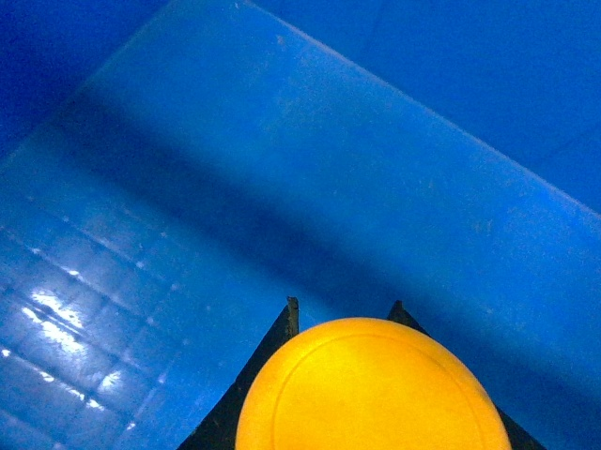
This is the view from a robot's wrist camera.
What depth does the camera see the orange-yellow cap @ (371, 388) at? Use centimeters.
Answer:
6.3 cm.
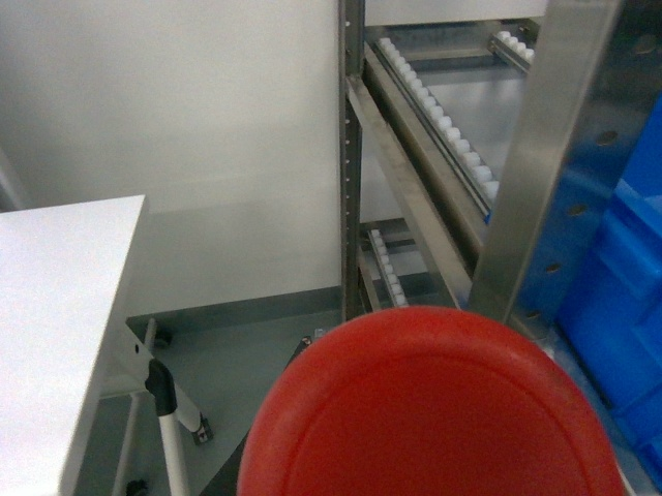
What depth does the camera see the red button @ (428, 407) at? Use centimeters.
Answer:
7.4 cm.
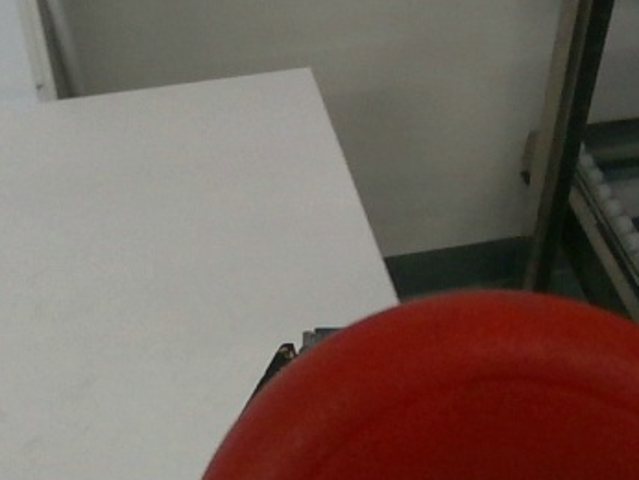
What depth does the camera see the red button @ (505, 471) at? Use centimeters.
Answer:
7.1 cm.
